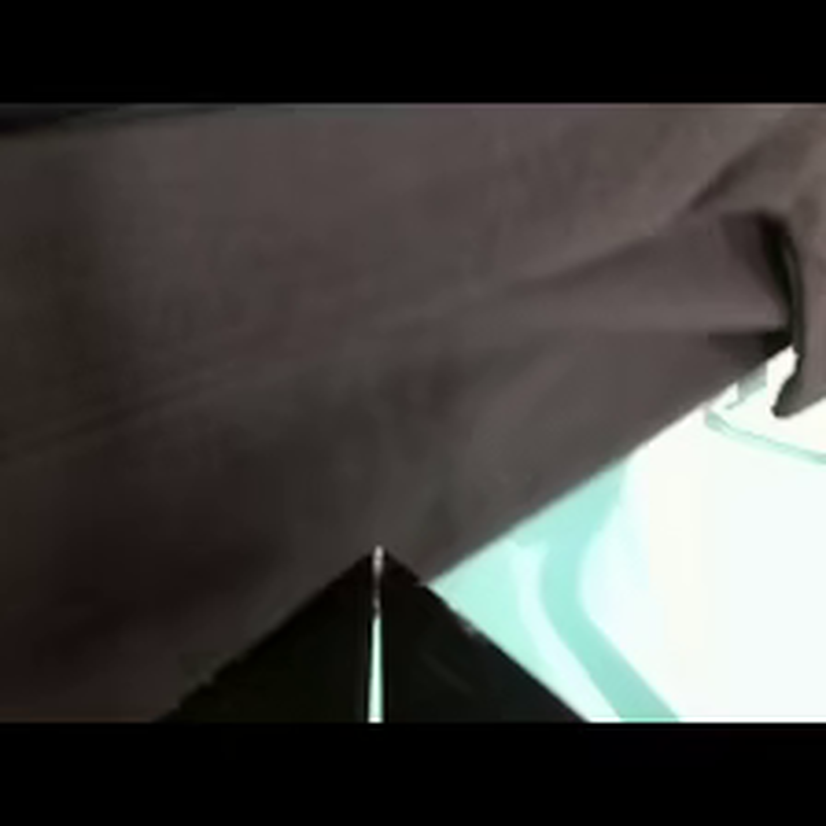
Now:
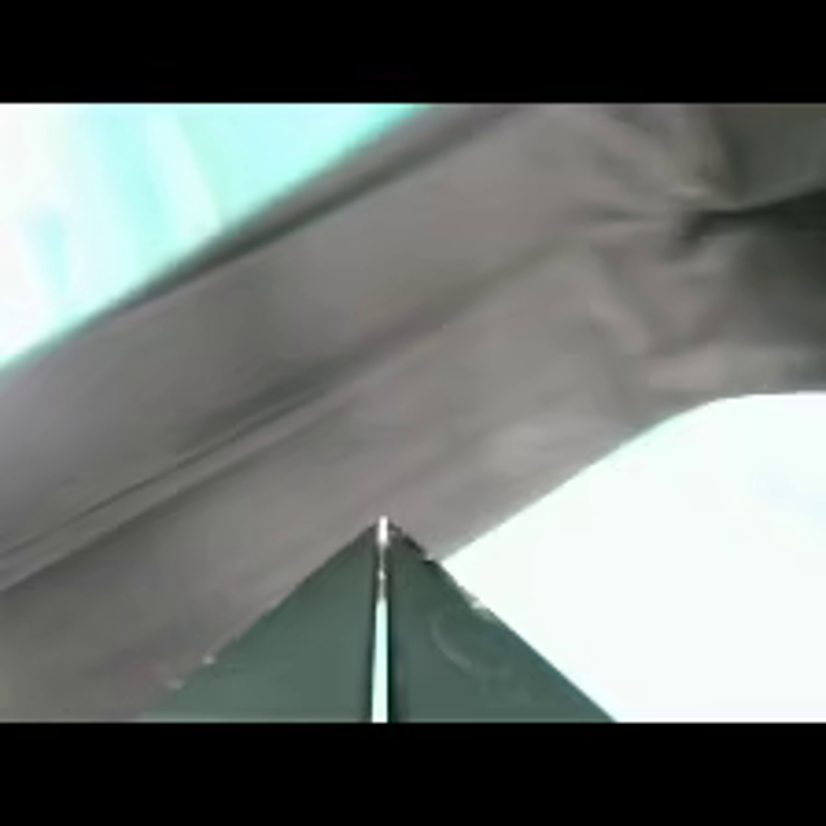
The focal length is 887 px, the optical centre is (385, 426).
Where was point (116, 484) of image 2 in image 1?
out of view
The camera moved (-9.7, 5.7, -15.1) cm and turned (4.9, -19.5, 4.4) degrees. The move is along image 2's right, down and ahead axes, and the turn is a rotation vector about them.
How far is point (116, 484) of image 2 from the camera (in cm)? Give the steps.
Match in image 1: out of view, so can't triangulate
Estimated depth: about 28.3 cm
